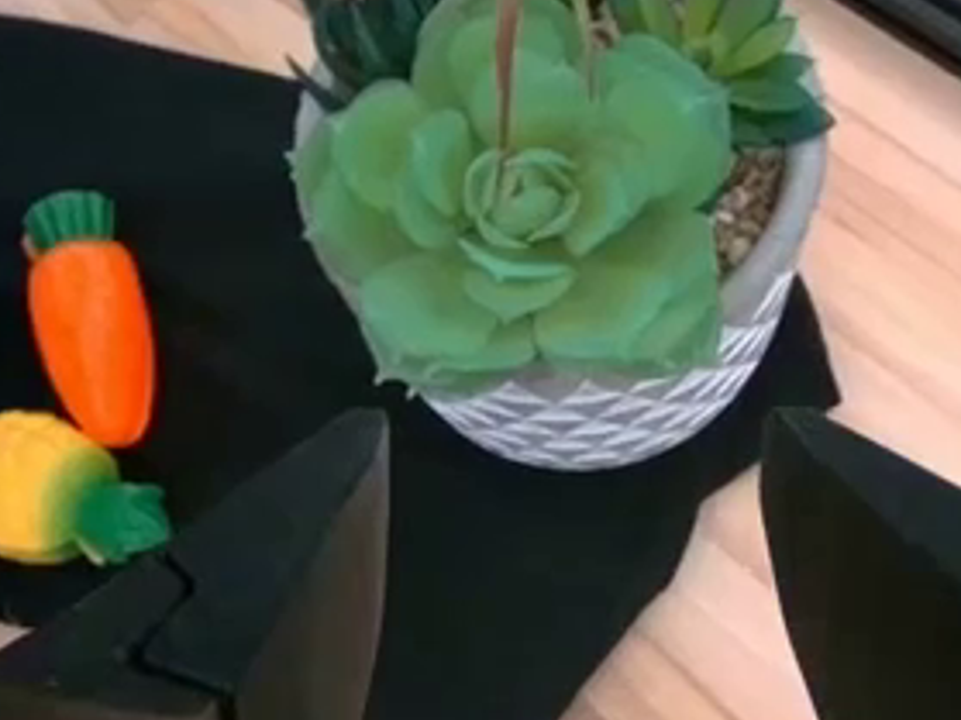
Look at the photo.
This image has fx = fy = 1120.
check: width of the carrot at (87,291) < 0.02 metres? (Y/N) N
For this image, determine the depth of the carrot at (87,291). Around 0.387 metres.
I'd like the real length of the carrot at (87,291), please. around 0.093 metres
